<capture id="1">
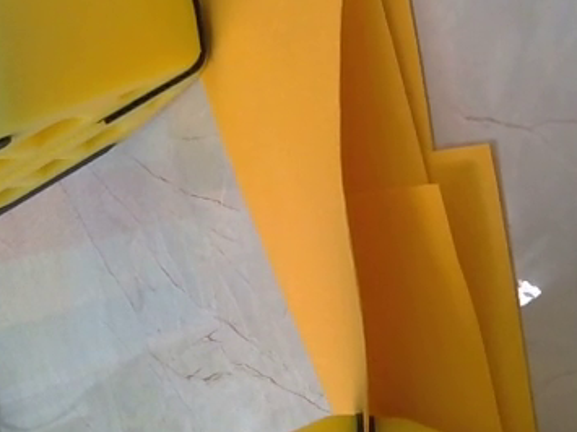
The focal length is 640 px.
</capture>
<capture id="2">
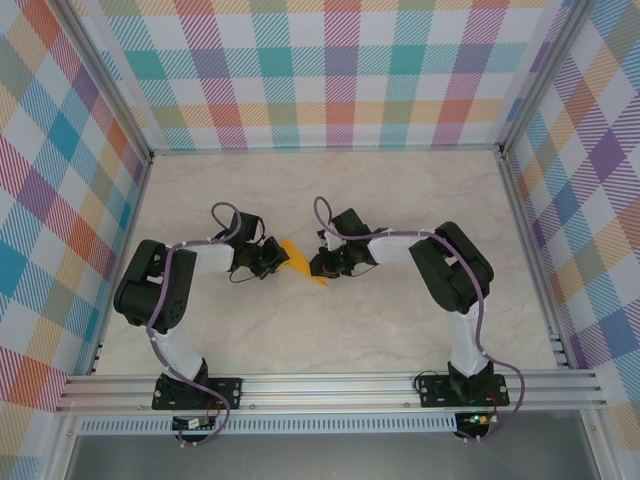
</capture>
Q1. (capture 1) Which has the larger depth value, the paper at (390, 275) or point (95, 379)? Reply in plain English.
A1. Point (95, 379) is farther.

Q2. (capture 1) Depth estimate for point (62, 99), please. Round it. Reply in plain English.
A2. Roughly 0.09 m.

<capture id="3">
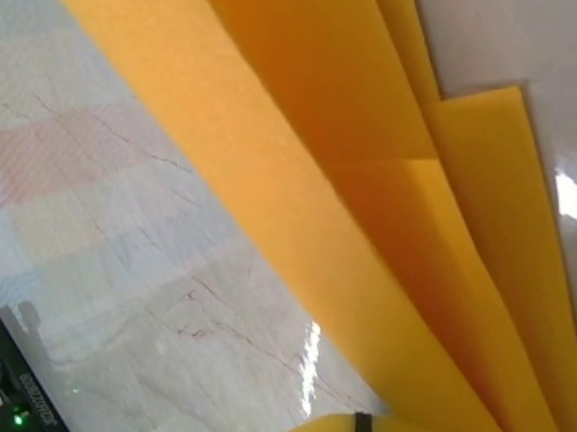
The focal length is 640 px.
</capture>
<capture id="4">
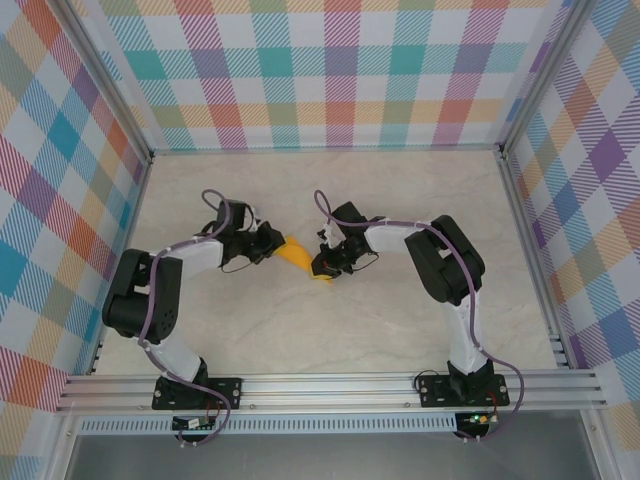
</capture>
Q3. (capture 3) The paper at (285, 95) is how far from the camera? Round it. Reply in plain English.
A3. 0.07 m.

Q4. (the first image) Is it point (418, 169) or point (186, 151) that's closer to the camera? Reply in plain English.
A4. Point (418, 169) is the nearer one.

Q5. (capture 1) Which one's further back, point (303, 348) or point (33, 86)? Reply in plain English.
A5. Point (303, 348) is further.

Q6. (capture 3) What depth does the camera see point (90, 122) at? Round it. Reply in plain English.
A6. That's 0.15 m.

